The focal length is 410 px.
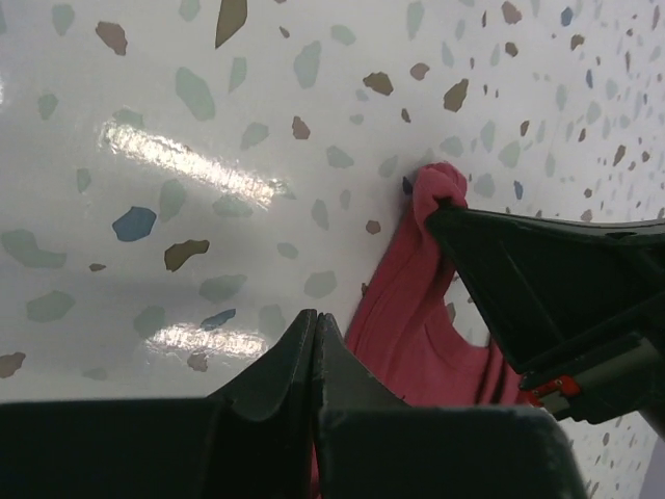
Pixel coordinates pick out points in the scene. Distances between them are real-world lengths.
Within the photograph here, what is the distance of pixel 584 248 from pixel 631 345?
3.9 cm

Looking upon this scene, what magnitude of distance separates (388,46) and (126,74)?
0.12 metres

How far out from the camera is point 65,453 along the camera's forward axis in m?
0.03

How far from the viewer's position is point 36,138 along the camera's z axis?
13.2 cm

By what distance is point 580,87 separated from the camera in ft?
1.02

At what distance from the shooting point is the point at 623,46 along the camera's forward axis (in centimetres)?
33.7

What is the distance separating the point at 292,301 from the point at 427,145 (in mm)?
117

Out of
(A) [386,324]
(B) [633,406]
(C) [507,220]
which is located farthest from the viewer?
(A) [386,324]

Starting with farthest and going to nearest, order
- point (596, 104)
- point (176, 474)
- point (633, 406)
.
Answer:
point (596, 104) > point (633, 406) > point (176, 474)

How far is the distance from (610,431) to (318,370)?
21.70 inches

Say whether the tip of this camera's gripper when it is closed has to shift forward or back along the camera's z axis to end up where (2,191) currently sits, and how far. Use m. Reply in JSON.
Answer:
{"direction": "back", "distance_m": 0.018}

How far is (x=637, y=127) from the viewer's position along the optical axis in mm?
378

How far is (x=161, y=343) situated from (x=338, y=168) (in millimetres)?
113

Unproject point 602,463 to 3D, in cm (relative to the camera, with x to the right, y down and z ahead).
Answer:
(32.1, 25.6, 48.8)

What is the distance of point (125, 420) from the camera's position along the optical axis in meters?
0.03

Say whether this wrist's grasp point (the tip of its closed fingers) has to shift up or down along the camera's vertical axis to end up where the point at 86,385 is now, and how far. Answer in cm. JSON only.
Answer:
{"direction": "down", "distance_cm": 2.6}

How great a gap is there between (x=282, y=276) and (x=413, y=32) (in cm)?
14.4

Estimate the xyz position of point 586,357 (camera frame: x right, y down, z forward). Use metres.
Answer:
(0.089, 0.038, 0.145)

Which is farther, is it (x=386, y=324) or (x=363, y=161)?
(x=386, y=324)

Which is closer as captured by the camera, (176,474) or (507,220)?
(176,474)

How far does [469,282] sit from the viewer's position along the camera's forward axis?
7.39 inches

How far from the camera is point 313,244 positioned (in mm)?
200

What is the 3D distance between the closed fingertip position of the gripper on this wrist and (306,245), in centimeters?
5.7

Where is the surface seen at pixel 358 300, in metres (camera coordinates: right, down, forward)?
(0.011, 0.026, 0.224)

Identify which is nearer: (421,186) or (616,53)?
(421,186)

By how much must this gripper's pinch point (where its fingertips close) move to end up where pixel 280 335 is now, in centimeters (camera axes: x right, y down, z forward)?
(-2.1, 1.6, 5.1)

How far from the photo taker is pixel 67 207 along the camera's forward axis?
140mm
